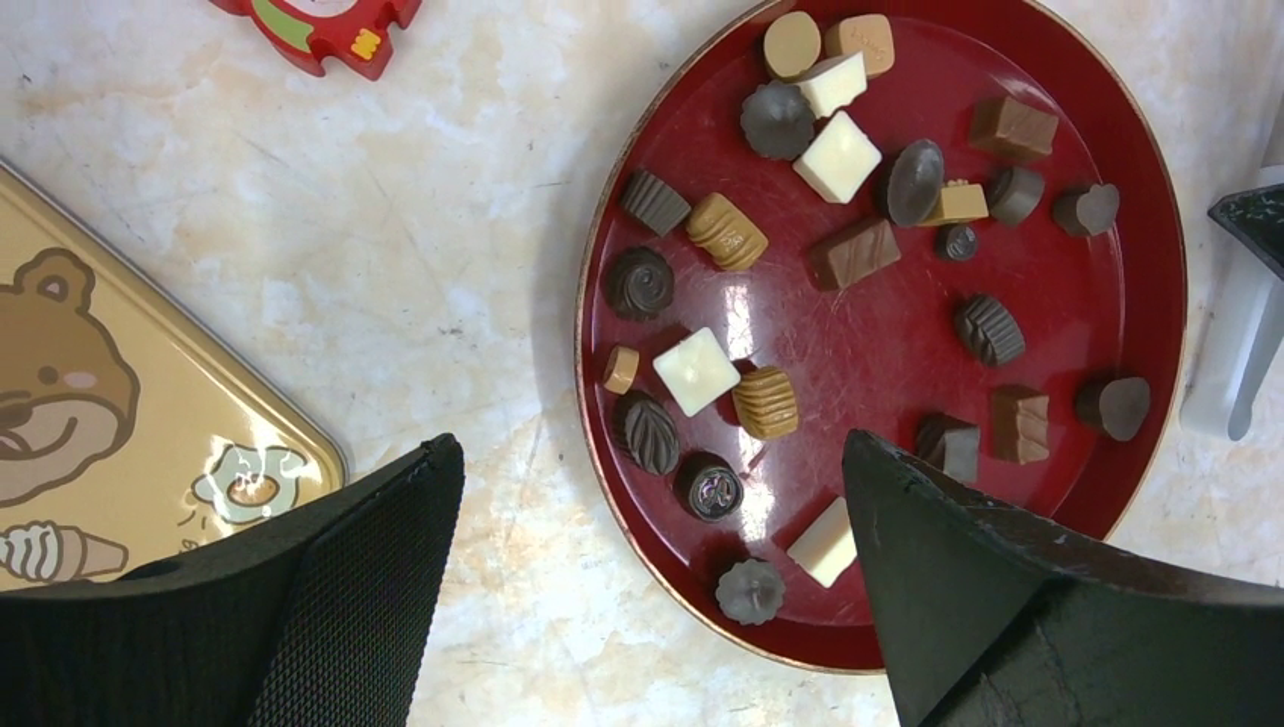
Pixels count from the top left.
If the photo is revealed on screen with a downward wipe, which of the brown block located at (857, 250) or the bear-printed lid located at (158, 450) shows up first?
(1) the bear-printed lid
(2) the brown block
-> 2
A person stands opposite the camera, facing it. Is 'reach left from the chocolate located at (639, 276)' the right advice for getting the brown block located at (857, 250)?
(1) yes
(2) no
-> 1
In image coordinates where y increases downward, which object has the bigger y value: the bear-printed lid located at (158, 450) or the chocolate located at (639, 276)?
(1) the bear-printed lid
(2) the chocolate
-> 1
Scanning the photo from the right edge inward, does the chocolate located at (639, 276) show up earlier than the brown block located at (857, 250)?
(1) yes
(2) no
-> 2
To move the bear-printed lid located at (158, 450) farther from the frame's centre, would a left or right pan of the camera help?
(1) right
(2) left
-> 1
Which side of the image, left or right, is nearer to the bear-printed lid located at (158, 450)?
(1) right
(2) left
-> 2
